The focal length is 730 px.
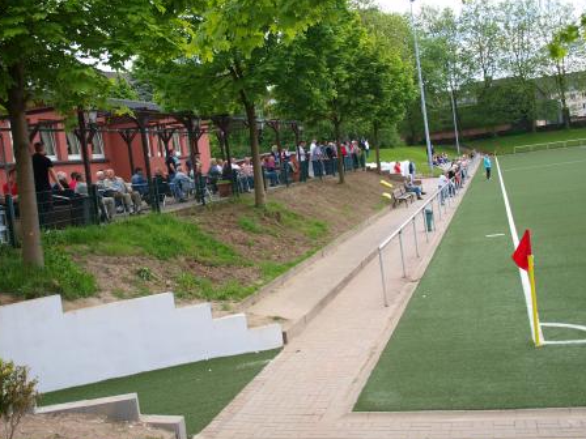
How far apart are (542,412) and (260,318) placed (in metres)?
6.27

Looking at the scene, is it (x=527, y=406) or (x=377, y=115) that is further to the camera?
(x=377, y=115)

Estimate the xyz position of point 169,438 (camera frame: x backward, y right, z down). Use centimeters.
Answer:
(-708, -118, 209)

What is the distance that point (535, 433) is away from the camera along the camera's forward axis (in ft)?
21.6

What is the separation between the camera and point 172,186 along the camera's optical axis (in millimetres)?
21439

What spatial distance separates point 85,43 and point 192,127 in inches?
501

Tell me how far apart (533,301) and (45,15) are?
7.41m

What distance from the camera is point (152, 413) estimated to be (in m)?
8.76

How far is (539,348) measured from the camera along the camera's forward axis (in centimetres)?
940

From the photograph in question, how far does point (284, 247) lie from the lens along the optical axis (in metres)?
20.0

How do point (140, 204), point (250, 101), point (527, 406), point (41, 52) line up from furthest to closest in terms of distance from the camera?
point (250, 101) → point (140, 204) → point (41, 52) → point (527, 406)

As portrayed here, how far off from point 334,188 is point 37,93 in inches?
904

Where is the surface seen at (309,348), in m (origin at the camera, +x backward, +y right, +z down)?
(-11.02, 0.25, 1.93)

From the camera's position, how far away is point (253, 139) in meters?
22.9

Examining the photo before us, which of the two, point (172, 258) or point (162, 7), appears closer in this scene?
point (162, 7)

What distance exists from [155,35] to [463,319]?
21.7 feet

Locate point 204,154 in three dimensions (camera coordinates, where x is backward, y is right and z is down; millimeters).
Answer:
(-42983, -5169, -3797)

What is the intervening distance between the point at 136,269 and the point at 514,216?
53.1 ft

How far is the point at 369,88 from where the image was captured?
3959 centimetres

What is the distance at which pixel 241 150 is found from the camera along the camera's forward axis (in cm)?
7472

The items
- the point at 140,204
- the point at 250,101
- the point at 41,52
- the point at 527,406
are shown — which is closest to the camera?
the point at 527,406

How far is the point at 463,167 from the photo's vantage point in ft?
170

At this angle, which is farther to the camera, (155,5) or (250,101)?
(250,101)
